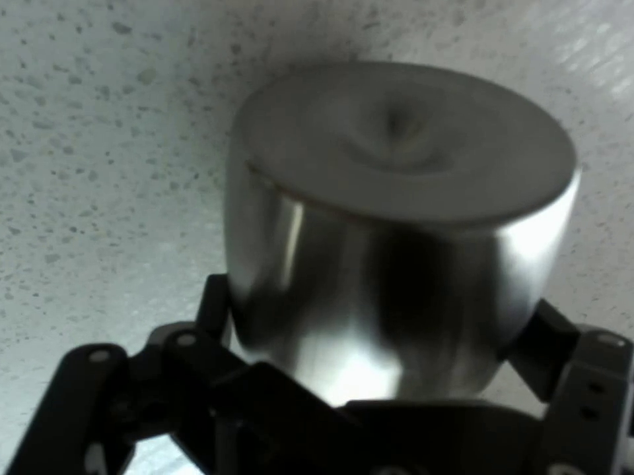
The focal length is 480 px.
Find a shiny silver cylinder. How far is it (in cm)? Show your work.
Position in the image: (403, 175)
Edges: (225, 233), (562, 233)
Span in the image = 562 - 225 = 337 px
Actual span ≈ 8.0 cm
Depth = focal length · actual span / span in the image = 480 · 8.0 / 337 = 11.4 cm
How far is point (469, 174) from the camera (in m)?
0.11
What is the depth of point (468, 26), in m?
0.15
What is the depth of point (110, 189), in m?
0.16
